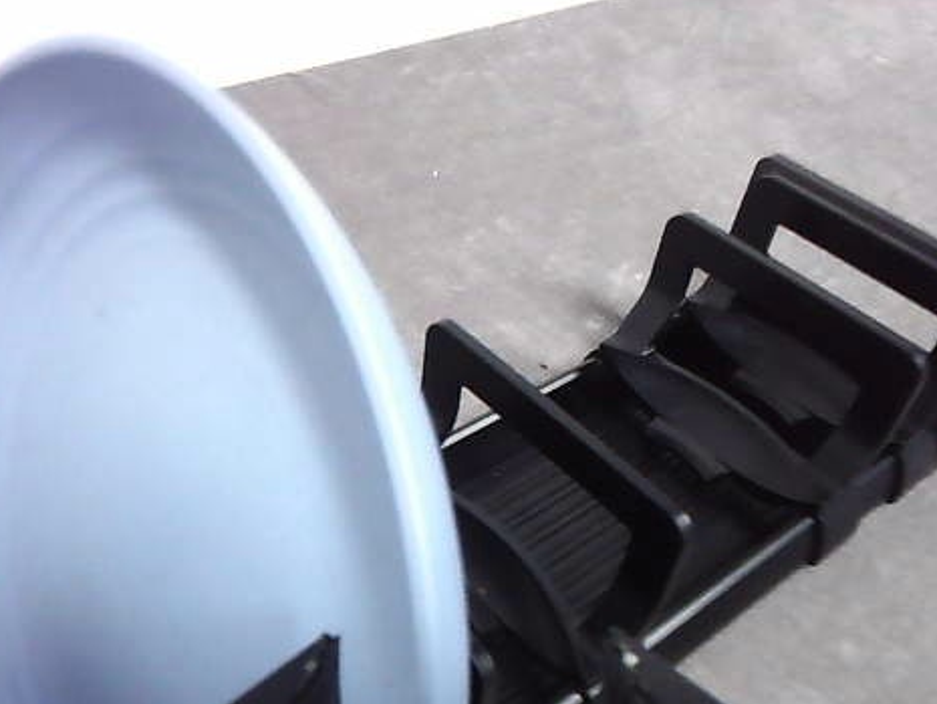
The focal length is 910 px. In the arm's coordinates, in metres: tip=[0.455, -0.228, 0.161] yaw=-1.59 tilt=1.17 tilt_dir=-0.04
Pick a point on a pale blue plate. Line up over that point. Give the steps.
Pale blue plate: at (113, 398)
Spot straight below the gripper: (472, 664)
Error right in the picture ≈ -0.078 m
Error up in the picture ≈ 0.081 m
Picture right, in the arm's axes = (cos(yaw), sin(yaw)) = (cos(-1.59), sin(-1.59)) = (-0.019, -1.000)
Picture up, in the arm's axes = (-sin(yaw), cos(yaw)) = (1.000, -0.019)
Move = error right × picture right + error up × picture up = -0.078 × (-0.019, -1.000) + 0.081 × (1.000, -0.019) = (0.082, 0.076) m
New position = tip + move = (0.455, -0.228) + (0.082, 0.076) = (0.537, -0.152) m
Length of the move = √(0.082² + 0.076²) = 0.112 m
Lined up before the move (within 0.02 m)? 0.112 ≥ 0.02, so no
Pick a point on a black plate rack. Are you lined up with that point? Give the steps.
Black plate rack: at (821, 398)
Spot straight below the gripper: (472, 664)
Error right in the picture ≈ 0.134 m
Error up in the picture ≈ 0.190 m
Picture right, in the arm's axes = (cos(yaw), sin(yaw)) = (cos(-1.59), sin(-1.59)) = (-0.019, -1.000)
Picture up, in the arm's axes = (-sin(yaw), cos(yaw)) = (1.000, -0.019)
Move = error right × picture right + error up × picture up = 0.134 × (-0.019, -1.000) + 0.190 × (1.000, -0.019) = (0.187, -0.138) m
New position = tip + move = (0.455, -0.228) + (0.187, -0.138) = (0.642, -0.366) m
Length of the move = √(0.187² + (-0.138)²) = 0.232 m
Lined up (within 0.02 m)? 0.232 ≥ 0.02, so no
